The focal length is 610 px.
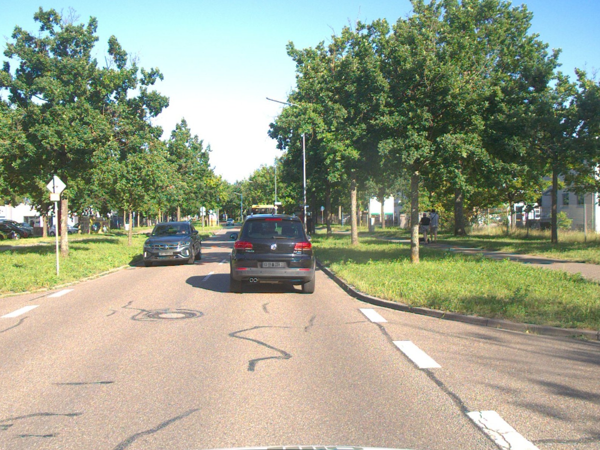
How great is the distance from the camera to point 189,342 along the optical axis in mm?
7785

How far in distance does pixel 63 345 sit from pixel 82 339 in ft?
1.13

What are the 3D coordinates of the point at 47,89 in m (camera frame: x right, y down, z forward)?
(-8.94, -4.57, 21.17)

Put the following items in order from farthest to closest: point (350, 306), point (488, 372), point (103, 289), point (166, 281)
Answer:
point (166, 281)
point (103, 289)
point (350, 306)
point (488, 372)

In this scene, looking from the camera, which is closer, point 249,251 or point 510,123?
point 249,251

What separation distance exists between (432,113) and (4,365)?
12744 mm

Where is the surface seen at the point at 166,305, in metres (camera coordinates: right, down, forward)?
(-2.47, 1.43, 11.16)

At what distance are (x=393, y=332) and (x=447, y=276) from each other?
19.0 feet

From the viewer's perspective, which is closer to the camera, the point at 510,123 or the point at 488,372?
the point at 488,372

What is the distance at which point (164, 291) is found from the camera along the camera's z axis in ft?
44.0

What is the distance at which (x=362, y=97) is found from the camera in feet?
53.5

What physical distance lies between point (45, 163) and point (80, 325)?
16380 millimetres

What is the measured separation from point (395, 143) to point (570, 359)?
387 inches

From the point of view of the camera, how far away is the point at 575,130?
25.7m

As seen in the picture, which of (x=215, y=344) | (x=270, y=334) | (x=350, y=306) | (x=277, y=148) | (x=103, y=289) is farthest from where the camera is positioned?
(x=277, y=148)

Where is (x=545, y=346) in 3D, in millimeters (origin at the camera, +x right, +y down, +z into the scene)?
(3114, 1469, 7785)

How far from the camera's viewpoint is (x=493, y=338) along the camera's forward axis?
824 cm

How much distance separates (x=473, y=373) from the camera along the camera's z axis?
20.7 ft

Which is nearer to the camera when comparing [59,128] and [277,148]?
[59,128]

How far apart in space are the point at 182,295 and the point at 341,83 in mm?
7432

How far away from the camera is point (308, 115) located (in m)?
27.6

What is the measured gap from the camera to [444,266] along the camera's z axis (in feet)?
54.9

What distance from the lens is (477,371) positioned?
6402 mm
